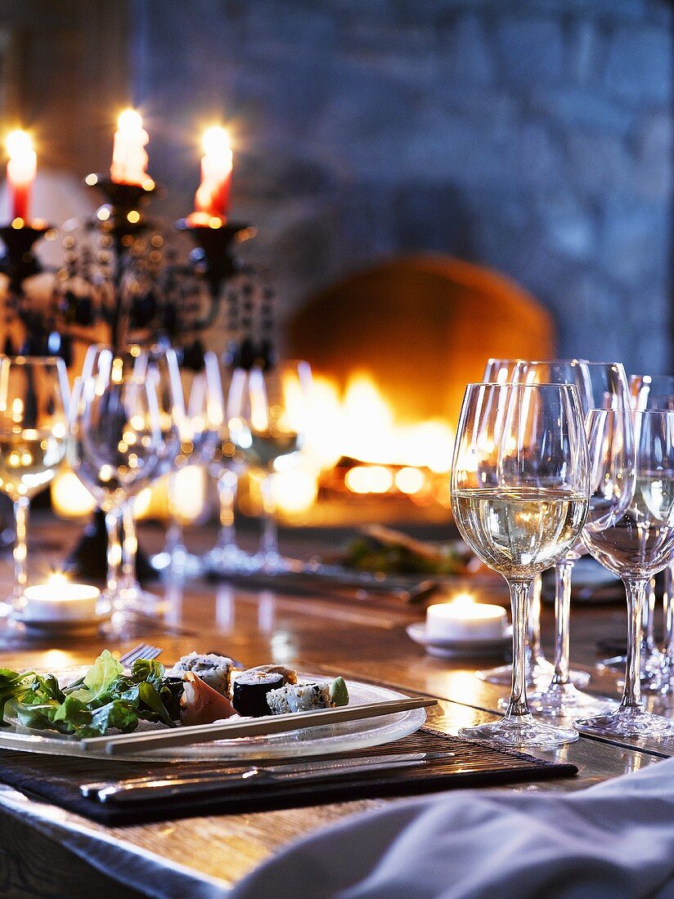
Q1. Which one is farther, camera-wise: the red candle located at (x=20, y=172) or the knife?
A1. the red candle

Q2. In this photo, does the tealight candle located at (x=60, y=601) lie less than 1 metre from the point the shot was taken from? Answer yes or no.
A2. no

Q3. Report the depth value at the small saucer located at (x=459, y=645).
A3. 1.55 metres

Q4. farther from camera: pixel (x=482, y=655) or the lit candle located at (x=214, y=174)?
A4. the lit candle located at (x=214, y=174)

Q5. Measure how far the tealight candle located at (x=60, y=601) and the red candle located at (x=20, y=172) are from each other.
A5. 0.54 metres

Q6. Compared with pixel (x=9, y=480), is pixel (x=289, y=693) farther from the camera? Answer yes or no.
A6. no

